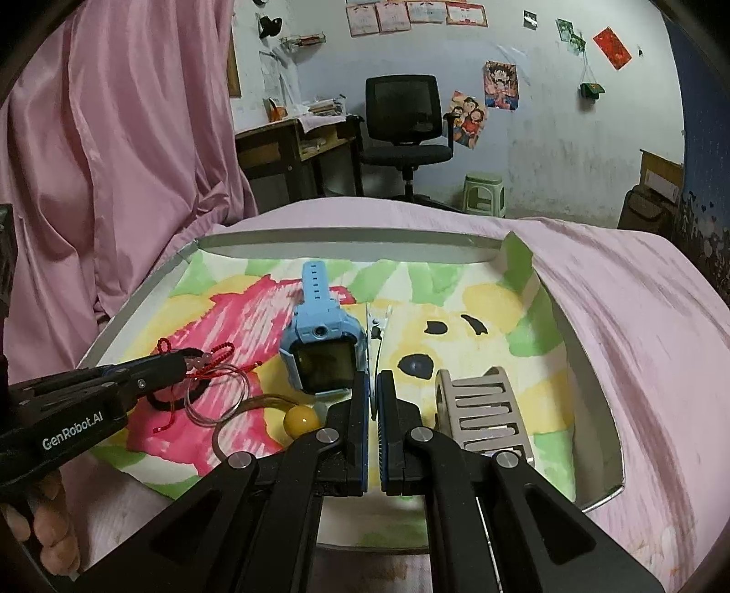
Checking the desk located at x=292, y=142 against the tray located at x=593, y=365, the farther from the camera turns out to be the desk.
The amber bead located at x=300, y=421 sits 11.9 centimeters from the camera.
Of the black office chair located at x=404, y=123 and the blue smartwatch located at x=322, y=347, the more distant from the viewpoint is the black office chair.
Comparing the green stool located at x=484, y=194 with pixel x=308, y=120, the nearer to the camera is pixel x=308, y=120.
